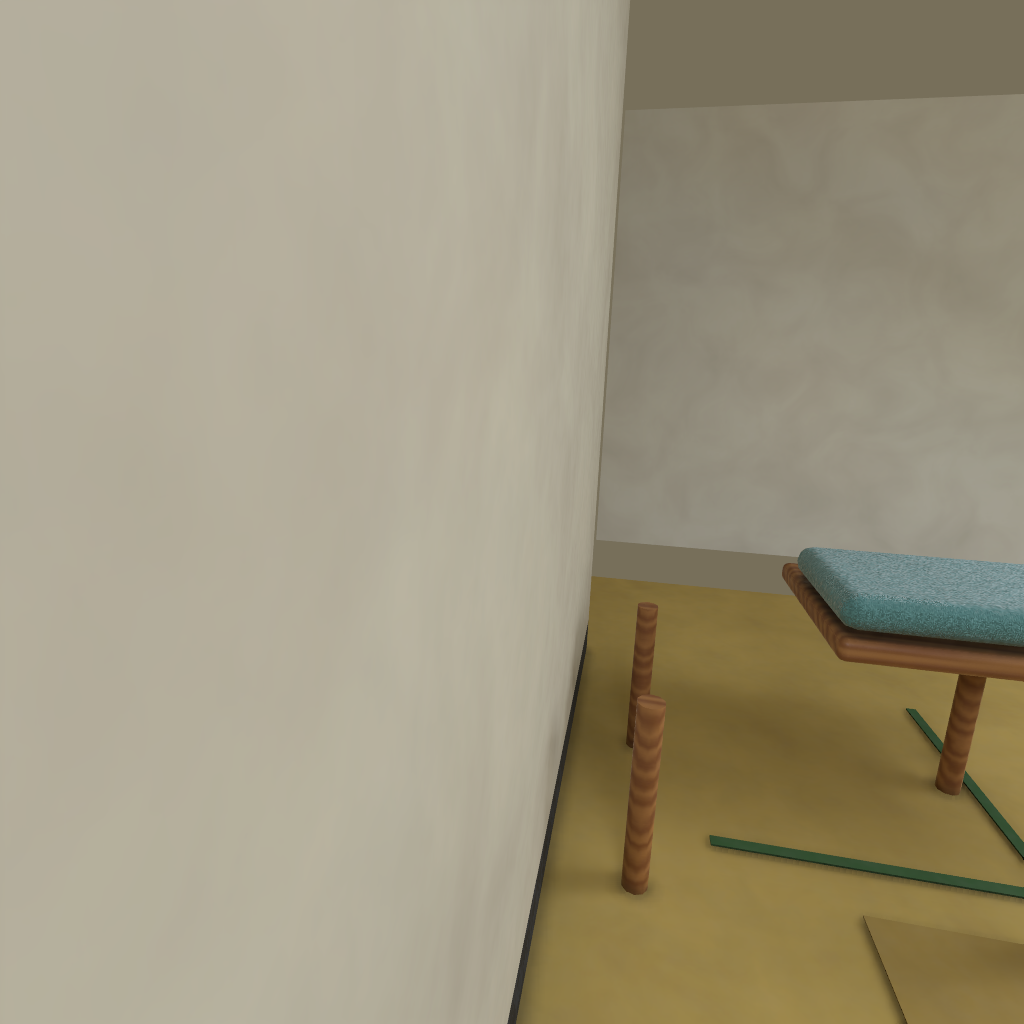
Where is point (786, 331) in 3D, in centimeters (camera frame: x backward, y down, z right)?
(-361.8, -105.7, 160.7)

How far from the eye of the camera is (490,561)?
574 mm

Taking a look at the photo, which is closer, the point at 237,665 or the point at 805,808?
the point at 237,665

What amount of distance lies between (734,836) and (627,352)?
291.0 centimetres

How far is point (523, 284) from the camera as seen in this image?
626 mm

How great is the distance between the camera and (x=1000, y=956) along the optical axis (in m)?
1.223

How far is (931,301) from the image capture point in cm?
344.1

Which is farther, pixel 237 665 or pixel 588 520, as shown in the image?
pixel 588 520

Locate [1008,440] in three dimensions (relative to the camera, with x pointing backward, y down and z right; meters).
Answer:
(-3.517, -0.407, 2.826)

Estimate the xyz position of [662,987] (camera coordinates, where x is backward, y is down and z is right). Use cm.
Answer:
(-114.7, 88.3, 27.9)

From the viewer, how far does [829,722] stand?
204.4 cm

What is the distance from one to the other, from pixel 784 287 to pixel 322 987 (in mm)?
3980

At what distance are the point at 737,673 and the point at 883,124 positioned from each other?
306.6 centimetres

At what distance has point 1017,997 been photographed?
1.142 metres

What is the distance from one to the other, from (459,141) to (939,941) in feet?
5.455

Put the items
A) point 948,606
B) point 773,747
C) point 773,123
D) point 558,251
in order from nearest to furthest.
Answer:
point 558,251 < point 948,606 < point 773,747 < point 773,123

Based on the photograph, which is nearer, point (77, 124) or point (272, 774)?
point (77, 124)

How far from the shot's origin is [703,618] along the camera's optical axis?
2868mm

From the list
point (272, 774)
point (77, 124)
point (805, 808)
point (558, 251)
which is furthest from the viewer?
point (805, 808)

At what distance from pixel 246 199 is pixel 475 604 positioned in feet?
1.263

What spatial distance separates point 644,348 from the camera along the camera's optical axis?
3.793 meters

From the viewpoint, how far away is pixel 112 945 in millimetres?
159

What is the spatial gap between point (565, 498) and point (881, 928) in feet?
3.627
